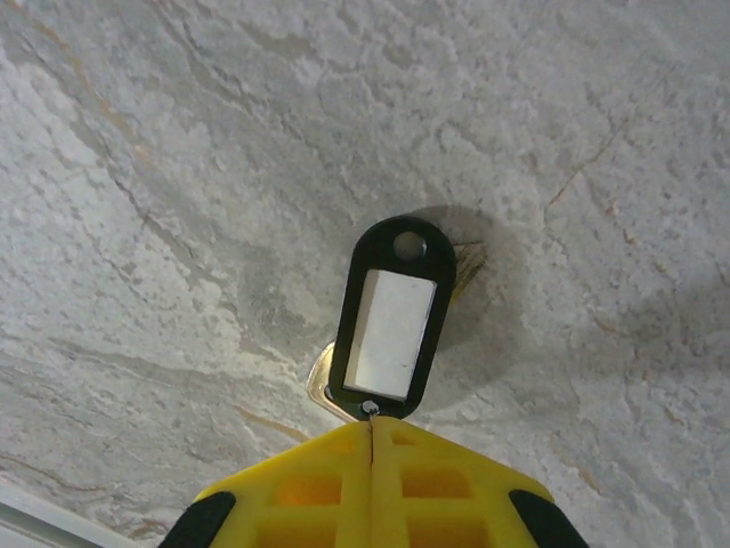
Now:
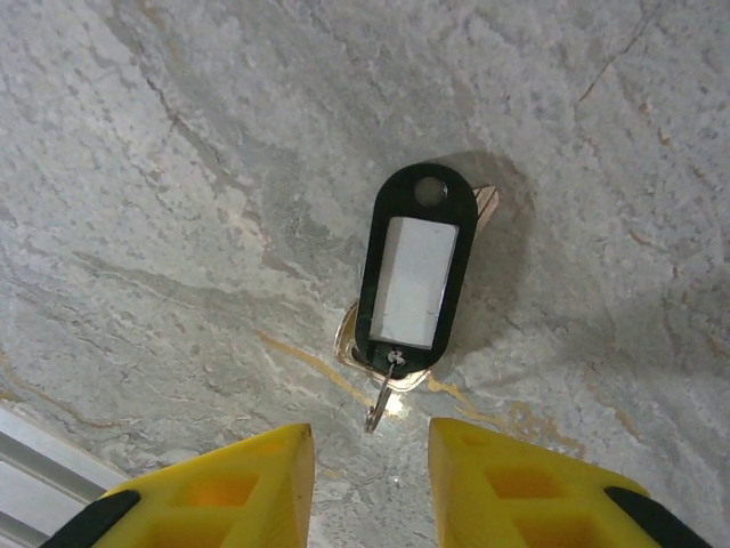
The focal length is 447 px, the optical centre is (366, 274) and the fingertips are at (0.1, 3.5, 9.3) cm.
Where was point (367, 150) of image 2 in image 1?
[341, 247]
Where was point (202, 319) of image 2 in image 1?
[182, 396]
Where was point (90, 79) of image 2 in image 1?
[56, 179]
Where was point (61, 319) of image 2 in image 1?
[39, 397]
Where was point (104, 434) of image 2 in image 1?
[88, 496]
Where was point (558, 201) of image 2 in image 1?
[527, 293]
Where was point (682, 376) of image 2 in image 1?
[641, 440]
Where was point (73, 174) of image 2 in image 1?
[43, 267]
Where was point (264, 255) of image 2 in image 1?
[241, 340]
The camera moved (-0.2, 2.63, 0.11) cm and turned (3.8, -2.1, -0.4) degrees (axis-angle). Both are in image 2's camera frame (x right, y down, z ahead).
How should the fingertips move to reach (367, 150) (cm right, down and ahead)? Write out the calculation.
Same point in image 1: (341, 247)
Lens distortion: small
Without the rotation = (341, 247) rotated by (-3.8, 2.1, 0.4) degrees = (358, 277)
Shift in y = 277 - 150 = 127 px
Pixels from centre = 277 - 274 = 3 px
Depth = (focal length * move down - pixels from centre * move ahead) / shift = (447 * 2.63 - 3 * 0.11) / 127 = (1175.61 - 0.33) / 127 = 1175.28 / 127 = 9.3 cm
Right of the camera = (x - centre x) * depth / focal length = (367 - 366) * 9.3 / 447 = 0.0 cm
Down from the camera = (y - centre y) * depth / focal length = (150 - 274) * 9.3 / 447 = -2.6 cm
Offset = (right, down, depth) - fingertips = (0.0, -2.6, 9.3) - (0.1, 3.5, 9.3) = (-0.1, -6.1, 0.0) cm
Would closing now pinch that exact spot? no
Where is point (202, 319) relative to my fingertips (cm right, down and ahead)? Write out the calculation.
Same point in image 1: (182, 396)
Lens distortion: small
Without the rotation = (182, 396) rotated by (-3.8, 2.1, 0.4) degrees = (196, 425)
Shift in y = 425 - 319 = 106 px
Pixels from centre = 425 - 274 = 151 px
Depth = (focal length * move down - pixels from centre * move ahead) / shift = (447 * 2.63 - 151 * 0.11) / 106 = (1175.61 - 16.61) / 106 = 1159 / 106 = 10.9 cm
Right of the camera = (x - centre x) * depth / focal length = (202 - 366) * 10.9 / 447 = -4.0 cm
Down from the camera = (y - centre y) * depth / focal length = (319 - 274) * 10.9 / 447 = 1.1 cm
Offset = (right, down, depth) - fingertips = (-4.0, 1.1, 10.9) - (0.1, 3.5, 9.3) = (-4.1, -2.4, 1.6) cm
Would closing now pinch that exact spot? no
